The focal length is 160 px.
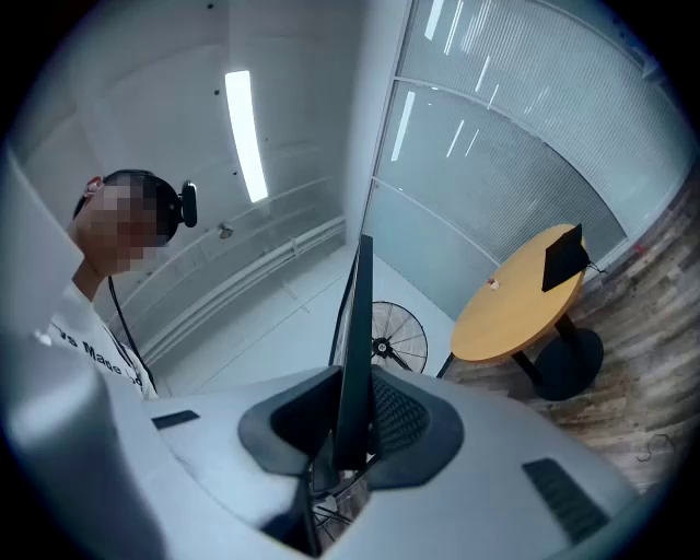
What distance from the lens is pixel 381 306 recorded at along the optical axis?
140.2 centimetres

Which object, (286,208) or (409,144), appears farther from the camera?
(286,208)

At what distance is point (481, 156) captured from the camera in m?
0.916

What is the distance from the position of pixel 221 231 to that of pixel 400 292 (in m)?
2.371

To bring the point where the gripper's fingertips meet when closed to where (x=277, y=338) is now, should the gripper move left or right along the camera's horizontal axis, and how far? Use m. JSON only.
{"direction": "left", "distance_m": 0.985}

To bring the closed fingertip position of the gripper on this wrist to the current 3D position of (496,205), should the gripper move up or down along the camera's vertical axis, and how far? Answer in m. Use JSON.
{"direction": "up", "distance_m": 0.719}

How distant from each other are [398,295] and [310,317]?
1302 mm

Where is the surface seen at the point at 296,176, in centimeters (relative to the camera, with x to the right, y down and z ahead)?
(-84.3, -162.3, 218.9)

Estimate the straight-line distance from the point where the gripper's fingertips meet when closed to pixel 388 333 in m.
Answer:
1.368

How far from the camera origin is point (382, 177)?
1.716 m

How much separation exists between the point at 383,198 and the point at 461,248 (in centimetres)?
108.0

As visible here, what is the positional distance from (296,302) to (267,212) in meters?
1.446

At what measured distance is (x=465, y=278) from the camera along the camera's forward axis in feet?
5.602

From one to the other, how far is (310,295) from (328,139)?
220.5 centimetres

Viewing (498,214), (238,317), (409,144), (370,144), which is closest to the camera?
(498,214)

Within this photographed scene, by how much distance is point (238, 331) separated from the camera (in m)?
1.985

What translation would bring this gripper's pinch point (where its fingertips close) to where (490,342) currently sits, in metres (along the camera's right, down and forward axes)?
(0.622, 0.213, 0.480)

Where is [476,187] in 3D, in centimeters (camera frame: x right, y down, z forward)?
(106.1, -82.2, 110.3)

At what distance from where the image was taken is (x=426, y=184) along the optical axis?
142.5 centimetres

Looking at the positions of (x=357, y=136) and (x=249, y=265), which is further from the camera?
(x=249, y=265)

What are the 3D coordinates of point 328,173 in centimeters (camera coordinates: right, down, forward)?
(-35.5, -164.3, 219.0)

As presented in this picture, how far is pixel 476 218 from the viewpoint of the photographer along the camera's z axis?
1.264 metres

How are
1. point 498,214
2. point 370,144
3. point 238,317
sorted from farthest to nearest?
point 238,317 > point 370,144 > point 498,214

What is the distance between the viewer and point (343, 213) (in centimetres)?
253.1

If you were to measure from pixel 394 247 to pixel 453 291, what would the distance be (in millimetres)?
988

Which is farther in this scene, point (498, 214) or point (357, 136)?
point (357, 136)

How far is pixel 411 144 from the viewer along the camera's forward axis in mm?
1250
